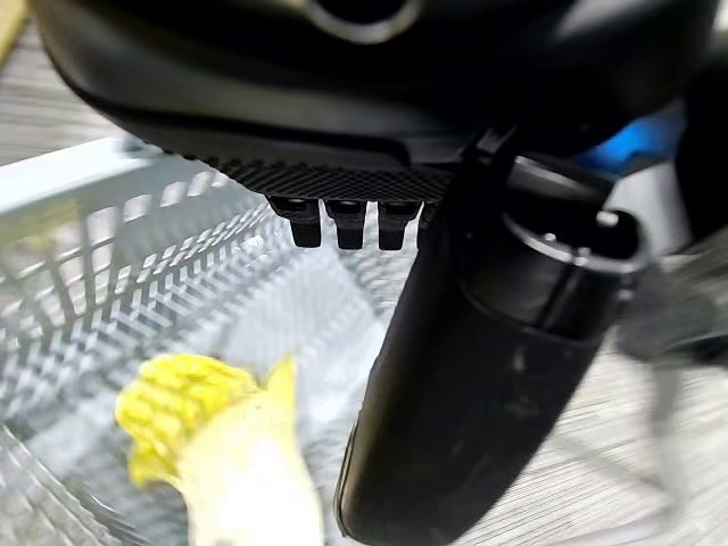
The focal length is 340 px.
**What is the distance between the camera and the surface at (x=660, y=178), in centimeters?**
7.8 centimeters

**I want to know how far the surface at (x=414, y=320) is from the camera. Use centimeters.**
6.0 centimeters

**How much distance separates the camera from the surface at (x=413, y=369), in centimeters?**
6.1 centimeters

